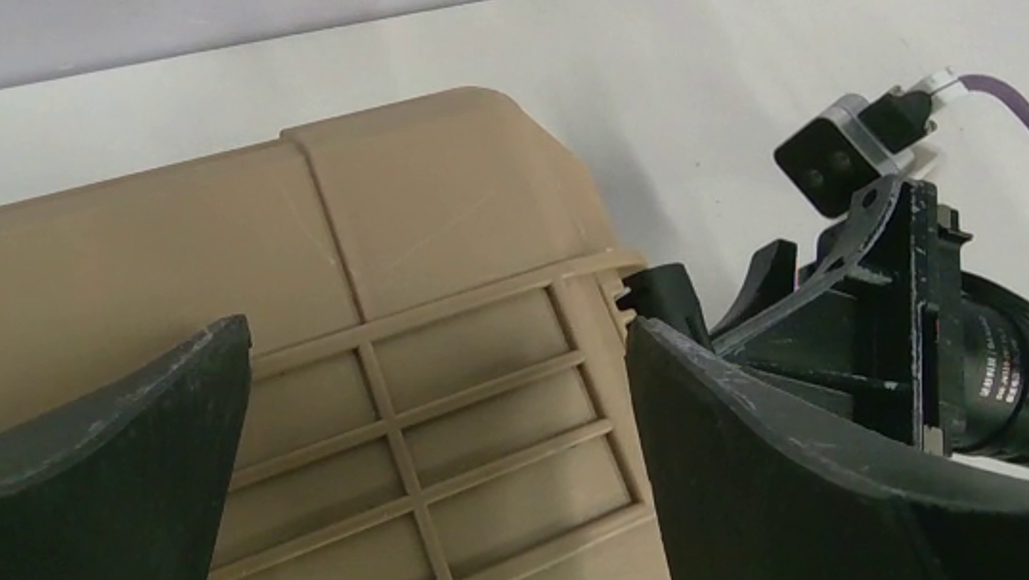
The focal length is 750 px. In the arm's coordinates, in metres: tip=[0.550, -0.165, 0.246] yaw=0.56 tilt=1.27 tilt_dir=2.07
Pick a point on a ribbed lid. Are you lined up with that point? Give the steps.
Ribbed lid: at (404, 416)
Going straight down, the gripper lands at: (425, 354)
Gap right in the picture ≈ -0.005 m
Gap up in the picture ≈ -0.015 m
Picture right, in the arm's axes = (cos(yaw), sin(yaw)) = (cos(0.56), sin(0.56)) = (0.847, 0.531)
Picture up, in the arm's axes = (-sin(yaw), cos(yaw)) = (-0.531, 0.847)
Move = gap right · picture right + gap up · picture up = -0.005 · (0.847, 0.531) + (-0.015) · (-0.531, 0.847) = (0.004, -0.015) m
Goal = tip + move = (0.550, -0.165) + (0.004, -0.015) = (0.554, -0.180) m
Length of the move = √(0.004² + (-0.015)²) = 0.016 m
Lined up (within 0.02 m)? 0.016 < 0.02, so yes
